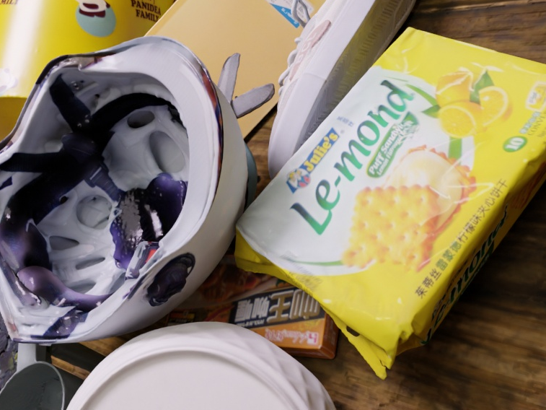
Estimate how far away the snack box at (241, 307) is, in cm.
53.9
